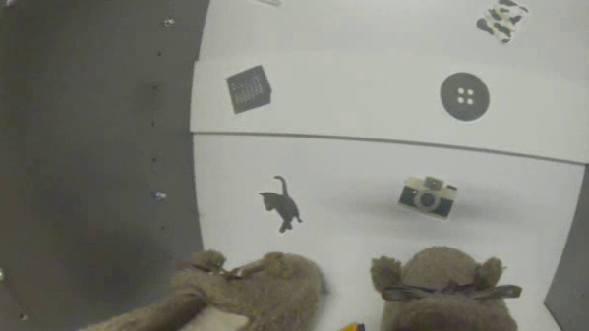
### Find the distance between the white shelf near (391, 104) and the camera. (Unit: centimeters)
22.5 cm

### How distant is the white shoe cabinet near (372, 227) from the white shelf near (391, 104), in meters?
0.113 m

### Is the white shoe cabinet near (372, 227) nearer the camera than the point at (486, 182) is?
no

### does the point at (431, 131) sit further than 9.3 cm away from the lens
yes

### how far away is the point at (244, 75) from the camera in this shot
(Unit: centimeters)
25.8 cm

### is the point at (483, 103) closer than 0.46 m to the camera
yes

